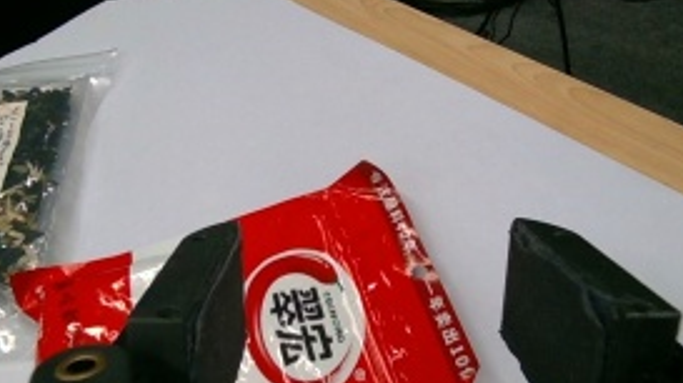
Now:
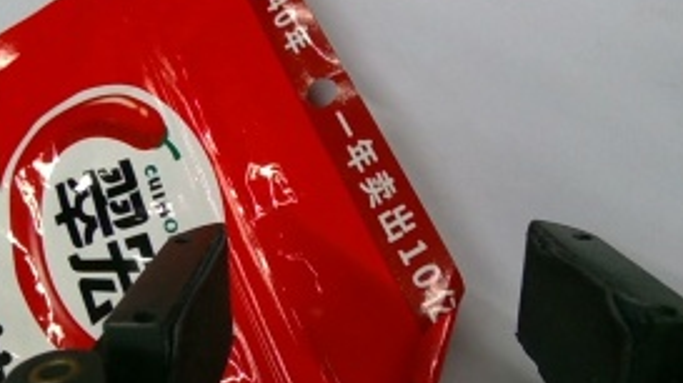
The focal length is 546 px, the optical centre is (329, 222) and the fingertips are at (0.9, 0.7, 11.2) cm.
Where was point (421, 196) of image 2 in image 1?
[463, 326]
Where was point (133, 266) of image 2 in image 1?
[314, 338]
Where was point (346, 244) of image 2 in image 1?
[425, 344]
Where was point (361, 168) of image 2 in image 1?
[435, 309]
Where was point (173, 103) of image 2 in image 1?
[341, 263]
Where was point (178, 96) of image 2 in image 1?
[344, 260]
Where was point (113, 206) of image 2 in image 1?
[305, 309]
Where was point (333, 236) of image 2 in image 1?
[419, 340]
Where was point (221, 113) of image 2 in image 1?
[366, 272]
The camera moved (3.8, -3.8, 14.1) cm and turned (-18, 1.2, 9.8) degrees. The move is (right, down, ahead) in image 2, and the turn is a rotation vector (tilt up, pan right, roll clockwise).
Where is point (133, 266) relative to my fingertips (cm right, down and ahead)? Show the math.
In image 1: (314, 338)
Lens distortion: small
Corrected for the turn = (314, 338) rotated by (18, -1.2, -9.8) degrees = (308, 167)
Shift in x = 308 − 133 = 175 px
Pixels from centre = 308 − 329 = -21 px
Depth = (focal length × move right − pixels from centre × move ahead) ÷ shift = (546 × 3.8 − (-21) × 14.1) ÷ 175 = (2074.8 − (-296.1)) ÷ 175 = 2370.9 ÷ 175 = 13.5 cm
Right of the camera = (x − centre x) × depth ÷ focal length = (133 − 329) × 13.5 ÷ 546 = -4.8 cm
Down from the camera = (y − centre y) × depth ÷ focal length = (266 − 222) × 13.5 ÷ 546 = 1.1 cm
Offset = (right, down, depth) − fingertips = (-4.8, 1.1, 13.5) − (0.9, 0.7, 11.2) = (-5.7, 0.4, 2.3) cm
Between the fingers? no
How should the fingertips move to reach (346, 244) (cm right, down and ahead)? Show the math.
In image 1: (425, 344)
Lens distortion: small
Corrected for the turn = (425, 344) rotated by (18, -1.2, -9.8) degrees = (416, 154)
Shift in y = 154 − 244 = -90 px
Pixels from centre = 154 − 222 = -68 px
Depth = (focal length × move down − pixels from centre × move ahead) ÷ shift = (546 × (-3.8) − (-68) × 14.1) ÷ (-90) = (-2074.8 − (-958.8)) ÷ (-90) = -1116 ÷ (-90) = 12.4 cm
Right of the camera = (x − centre x) × depth ÷ focal length = (346 − 329) × 12.4 ÷ 546 = 0.4 cm
Down from the camera = (y − centre y) × depth ÷ focal length = (244 − 222) × 12.4 ÷ 546 = 0.5 cm
Offset = (right, down, depth) − fingertips = (0.4, 0.5, 12.4) − (0.9, 0.7, 11.2) = (-0.5, -0.2, 1.2) cm
Between the fingers? maybe
